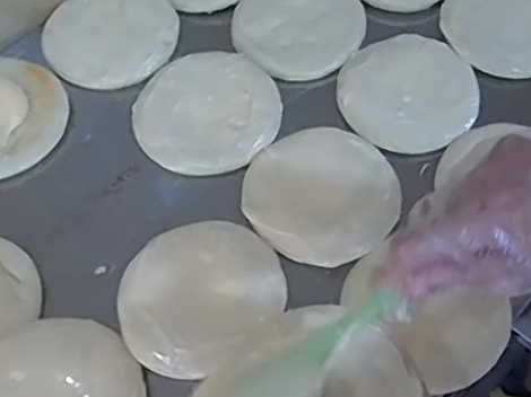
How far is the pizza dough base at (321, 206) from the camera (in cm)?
63.3
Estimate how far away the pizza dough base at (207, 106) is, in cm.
68.5
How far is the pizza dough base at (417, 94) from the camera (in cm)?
69.1
